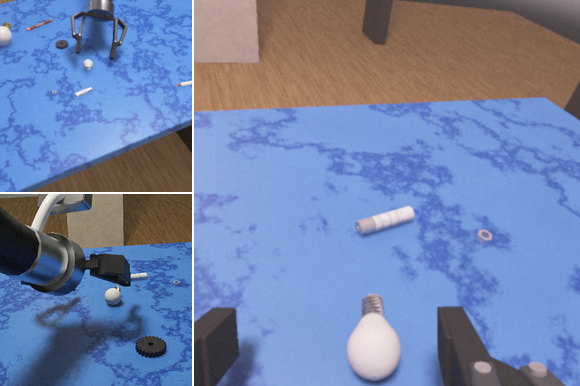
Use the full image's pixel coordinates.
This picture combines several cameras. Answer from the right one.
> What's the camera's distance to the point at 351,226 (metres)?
0.243
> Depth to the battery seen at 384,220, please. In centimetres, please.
24.0
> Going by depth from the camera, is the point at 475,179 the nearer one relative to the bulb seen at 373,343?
nope
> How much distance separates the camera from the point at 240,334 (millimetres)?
173
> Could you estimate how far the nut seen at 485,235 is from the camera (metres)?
0.260
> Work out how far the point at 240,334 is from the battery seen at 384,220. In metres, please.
0.112
